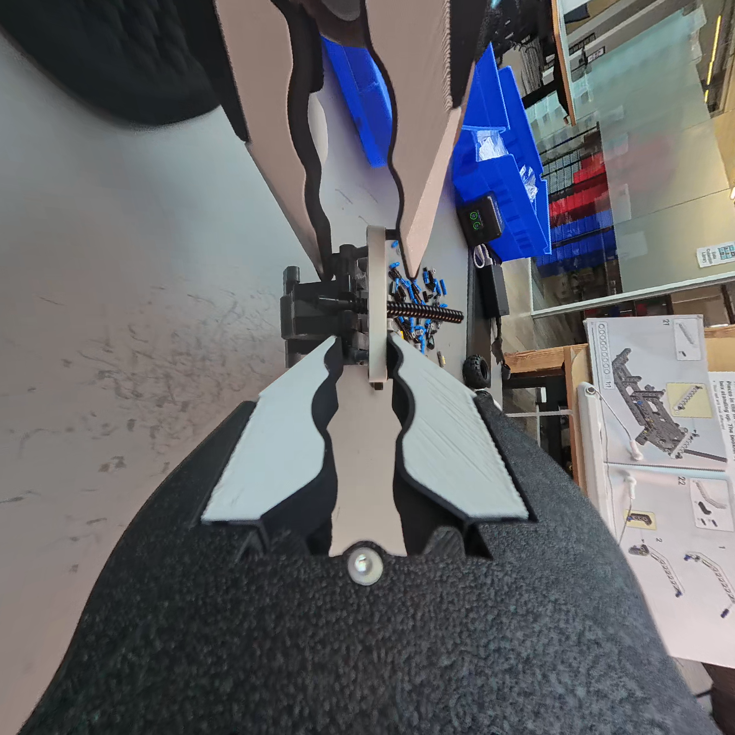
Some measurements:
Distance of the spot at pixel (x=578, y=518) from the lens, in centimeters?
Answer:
Approx. 6.3 centimeters
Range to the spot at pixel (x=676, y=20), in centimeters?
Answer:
Approx. 388.5 centimeters
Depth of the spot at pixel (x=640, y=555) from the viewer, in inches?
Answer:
Approx. 13.9 inches
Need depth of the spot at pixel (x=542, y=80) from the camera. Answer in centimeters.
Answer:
Approx. 421.7 centimeters
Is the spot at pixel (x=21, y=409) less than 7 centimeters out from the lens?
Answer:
No
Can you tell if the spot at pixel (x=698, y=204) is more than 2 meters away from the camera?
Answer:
Yes
